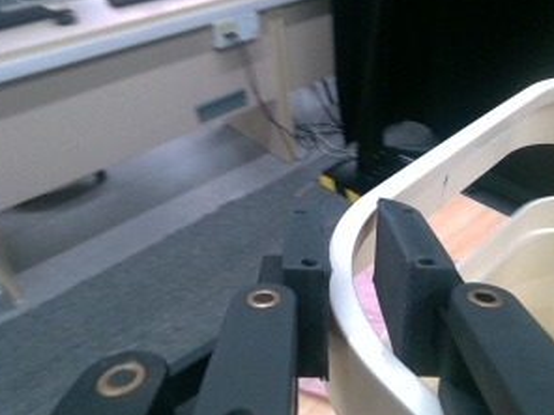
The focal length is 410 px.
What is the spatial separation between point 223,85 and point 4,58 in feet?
2.128

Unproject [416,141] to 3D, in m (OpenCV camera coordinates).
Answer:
(0.630, -0.300, 1.787)

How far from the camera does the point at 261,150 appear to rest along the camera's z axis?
1.962 metres

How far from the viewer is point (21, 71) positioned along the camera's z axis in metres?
1.097

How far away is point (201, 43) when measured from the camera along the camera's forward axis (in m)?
1.361

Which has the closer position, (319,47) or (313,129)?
(319,47)

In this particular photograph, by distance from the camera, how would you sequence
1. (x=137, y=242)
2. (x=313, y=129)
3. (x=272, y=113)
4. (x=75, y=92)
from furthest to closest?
(x=313, y=129) > (x=272, y=113) > (x=137, y=242) > (x=75, y=92)

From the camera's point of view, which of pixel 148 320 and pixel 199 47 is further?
pixel 199 47

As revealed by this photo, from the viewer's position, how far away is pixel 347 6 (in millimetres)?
1314

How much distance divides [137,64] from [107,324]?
80.3 centimetres

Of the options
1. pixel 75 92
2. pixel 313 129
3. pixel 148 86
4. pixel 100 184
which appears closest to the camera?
pixel 75 92

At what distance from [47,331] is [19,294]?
0.209m

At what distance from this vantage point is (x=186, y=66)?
1.370 metres

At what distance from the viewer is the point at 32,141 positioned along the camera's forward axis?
4.024ft

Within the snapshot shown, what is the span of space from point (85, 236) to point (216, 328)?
72.5cm

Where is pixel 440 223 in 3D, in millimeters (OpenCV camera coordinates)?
(256, 25, 615)

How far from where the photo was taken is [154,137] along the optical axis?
56.74 inches

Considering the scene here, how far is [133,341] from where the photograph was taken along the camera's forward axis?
48.22 inches

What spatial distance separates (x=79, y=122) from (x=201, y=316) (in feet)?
2.280

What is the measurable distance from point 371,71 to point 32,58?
1.007 meters

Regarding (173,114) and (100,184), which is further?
(100,184)

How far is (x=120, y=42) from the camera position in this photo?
3.930ft

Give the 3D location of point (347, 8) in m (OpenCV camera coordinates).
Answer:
(0.232, -0.656, 1.320)
